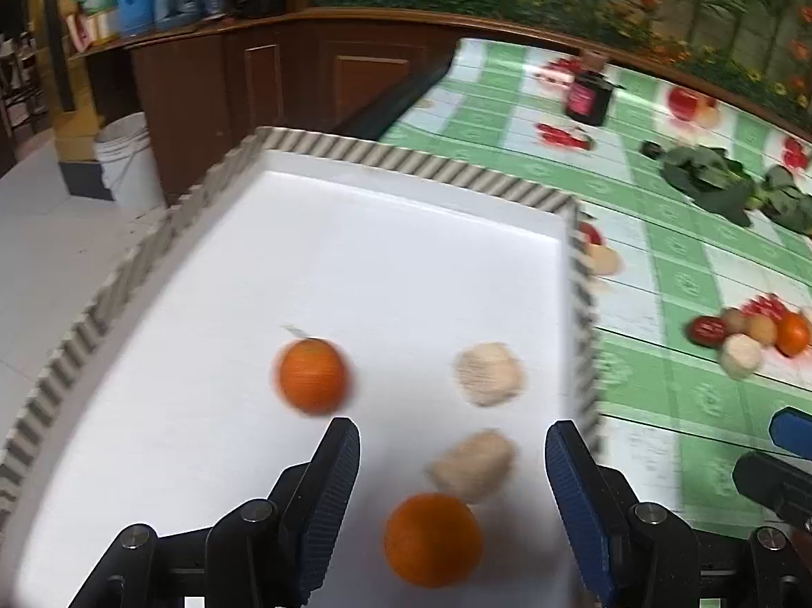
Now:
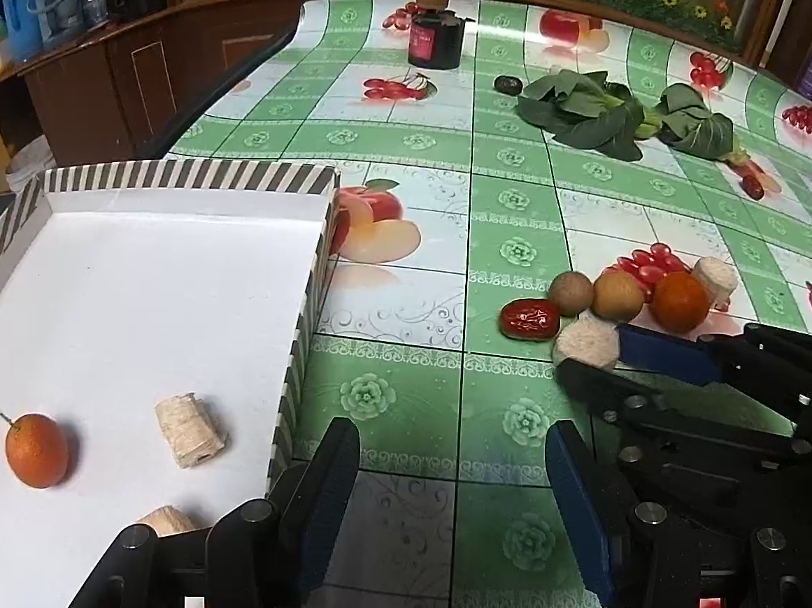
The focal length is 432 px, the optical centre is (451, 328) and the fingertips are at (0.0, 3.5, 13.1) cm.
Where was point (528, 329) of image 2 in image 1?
[708, 336]
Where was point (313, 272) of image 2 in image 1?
[566, 272]
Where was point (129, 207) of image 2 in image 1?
[364, 184]
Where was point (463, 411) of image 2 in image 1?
[672, 386]
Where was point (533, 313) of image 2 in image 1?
[713, 326]
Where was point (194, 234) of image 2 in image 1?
[433, 221]
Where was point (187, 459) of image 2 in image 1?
[490, 396]
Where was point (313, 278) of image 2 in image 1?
[567, 277]
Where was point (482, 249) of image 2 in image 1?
[663, 278]
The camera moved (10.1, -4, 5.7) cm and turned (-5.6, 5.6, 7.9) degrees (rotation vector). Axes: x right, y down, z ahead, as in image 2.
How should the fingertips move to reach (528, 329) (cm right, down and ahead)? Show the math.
Match in image 1: (708, 336)
Lens distortion: too large to triangulate
Depth by eye ≈ 19.4 cm
Right of the camera = (x - centre x) * depth / focal length = (528 - 451) * 19.4 / 432 = 3.5 cm
Down from the camera = (y - centre y) * depth / focal length = (329 - 328) * 19.4 / 432 = 0.0 cm
Offset = (right, down, depth) - fingertips = (3.5, 0.0, 19.4) - (0.0, 3.5, 13.1) = (3.5, -3.5, 6.3) cm
Would closing now pinch that exact spot? no
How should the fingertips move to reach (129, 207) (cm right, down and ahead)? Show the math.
Match in image 1: (364, 184)
Lens distortion: too large to triangulate
Depth by eye ≈ 20.8 cm
Right of the camera ≈ -20.2 cm
Down from the camera ≈ -7.6 cm
Offset = (right, down, depth) - fingertips = (-20.2, -7.6, 20.8) - (0.0, 3.5, 13.1) = (-20.2, -11.1, 7.7) cm
Would closing now pinch that exact spot? no
